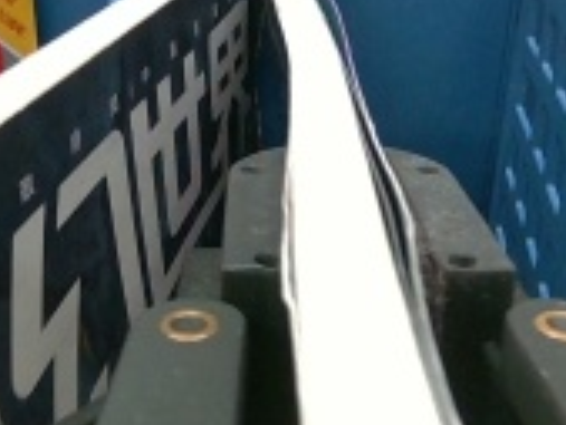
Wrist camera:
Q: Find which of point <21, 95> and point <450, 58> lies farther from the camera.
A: point <450, 58>
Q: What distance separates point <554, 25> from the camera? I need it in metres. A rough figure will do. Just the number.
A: 0.15
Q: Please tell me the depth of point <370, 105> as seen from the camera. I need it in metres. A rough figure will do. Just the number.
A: 0.21
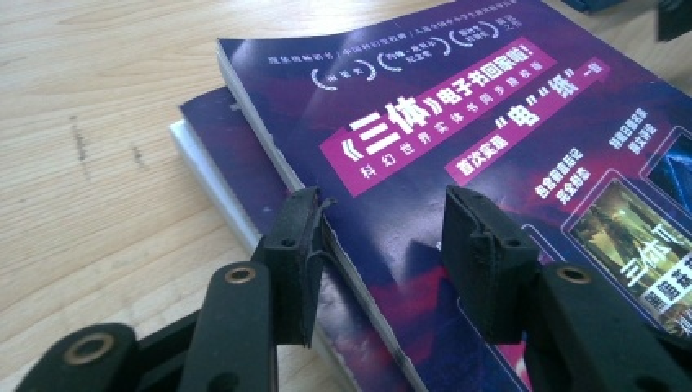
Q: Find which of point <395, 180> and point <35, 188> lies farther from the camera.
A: point <35, 188>
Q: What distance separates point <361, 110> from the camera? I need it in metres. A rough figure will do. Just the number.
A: 0.13
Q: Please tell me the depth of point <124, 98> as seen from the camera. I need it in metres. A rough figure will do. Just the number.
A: 0.18
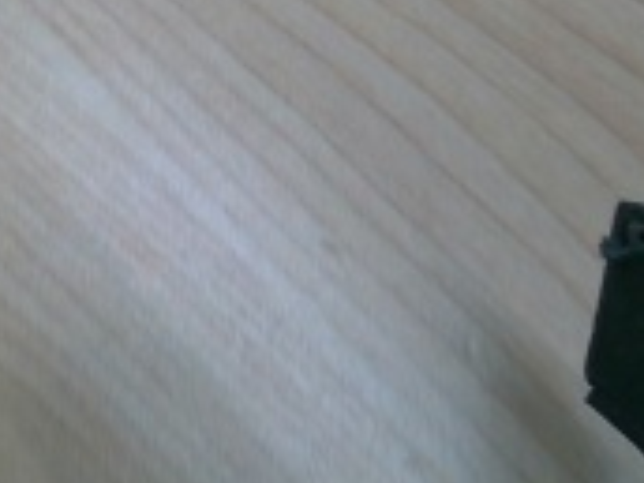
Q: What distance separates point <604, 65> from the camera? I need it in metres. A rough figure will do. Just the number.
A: 0.14
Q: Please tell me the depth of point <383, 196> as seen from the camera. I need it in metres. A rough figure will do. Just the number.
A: 0.13
